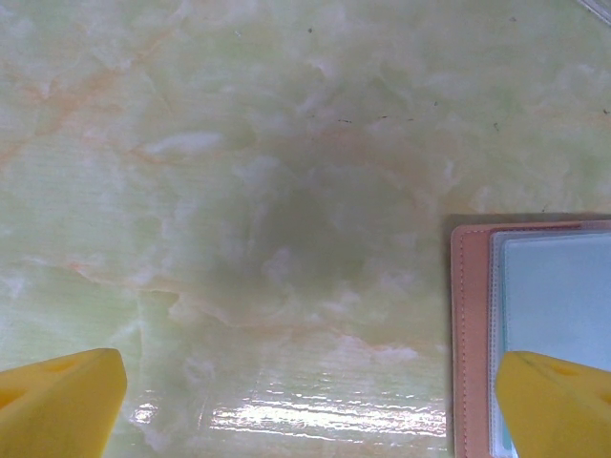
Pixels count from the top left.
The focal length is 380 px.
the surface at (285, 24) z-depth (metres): 0.16
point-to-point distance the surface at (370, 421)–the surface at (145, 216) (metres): 0.13
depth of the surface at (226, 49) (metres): 0.15
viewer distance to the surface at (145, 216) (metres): 0.15
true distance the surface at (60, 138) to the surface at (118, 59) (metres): 0.04
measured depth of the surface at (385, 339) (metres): 0.16
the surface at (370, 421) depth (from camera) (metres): 0.16
